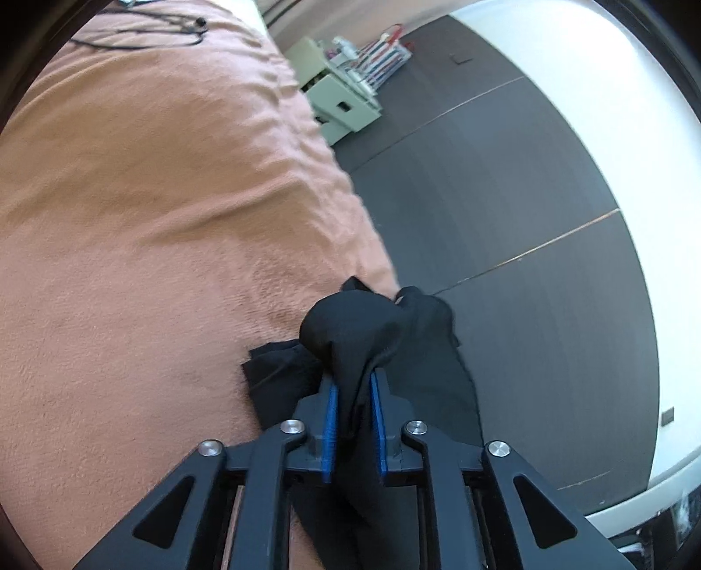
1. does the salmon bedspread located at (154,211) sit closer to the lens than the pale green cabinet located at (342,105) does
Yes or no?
yes
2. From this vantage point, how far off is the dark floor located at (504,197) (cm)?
~86.2 centimetres
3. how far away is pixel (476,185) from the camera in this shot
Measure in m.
~0.917 metres
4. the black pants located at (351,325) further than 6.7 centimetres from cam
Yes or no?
yes
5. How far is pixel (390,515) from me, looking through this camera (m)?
~0.105 metres
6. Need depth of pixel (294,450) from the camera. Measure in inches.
~2.8 inches
